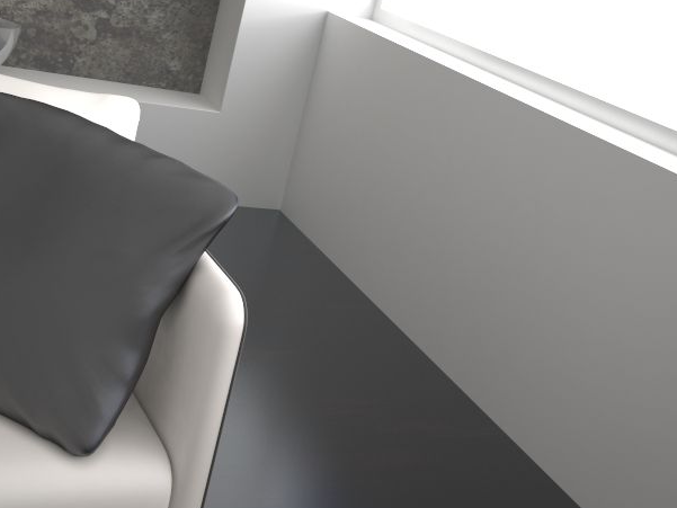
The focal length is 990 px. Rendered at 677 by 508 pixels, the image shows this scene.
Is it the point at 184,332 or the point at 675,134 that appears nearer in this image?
the point at 184,332

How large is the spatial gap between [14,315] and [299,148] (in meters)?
2.58

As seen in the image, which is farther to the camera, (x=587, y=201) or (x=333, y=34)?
(x=333, y=34)

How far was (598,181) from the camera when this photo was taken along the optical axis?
2.52 metres

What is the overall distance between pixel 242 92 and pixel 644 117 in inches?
71.2

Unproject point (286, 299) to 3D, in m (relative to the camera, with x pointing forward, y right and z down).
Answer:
(3.35, -0.17, 0.14)

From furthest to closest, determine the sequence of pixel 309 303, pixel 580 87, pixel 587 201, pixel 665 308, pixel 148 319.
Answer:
pixel 309 303 → pixel 580 87 → pixel 587 201 → pixel 665 308 → pixel 148 319

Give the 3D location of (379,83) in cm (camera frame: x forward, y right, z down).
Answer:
(356, 15, -62)

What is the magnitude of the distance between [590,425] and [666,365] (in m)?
0.30

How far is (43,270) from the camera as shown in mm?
1627

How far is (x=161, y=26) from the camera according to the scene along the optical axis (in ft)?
13.1

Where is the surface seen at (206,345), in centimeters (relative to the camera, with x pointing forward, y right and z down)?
(156, -20, 14)

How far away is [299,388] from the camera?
279cm

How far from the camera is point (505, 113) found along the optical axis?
2884 mm

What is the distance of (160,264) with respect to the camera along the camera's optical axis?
5.27 feet

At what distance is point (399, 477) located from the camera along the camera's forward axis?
2.48 m

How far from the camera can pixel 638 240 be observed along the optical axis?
94.3 inches

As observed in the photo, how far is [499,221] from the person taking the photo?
2886 mm

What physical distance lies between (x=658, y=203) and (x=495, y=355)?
2.45 feet

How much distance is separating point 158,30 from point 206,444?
8.96 ft

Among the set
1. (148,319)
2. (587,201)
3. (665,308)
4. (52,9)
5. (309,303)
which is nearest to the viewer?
(148,319)

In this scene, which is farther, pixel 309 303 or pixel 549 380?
pixel 309 303

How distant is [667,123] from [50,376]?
1.81 metres
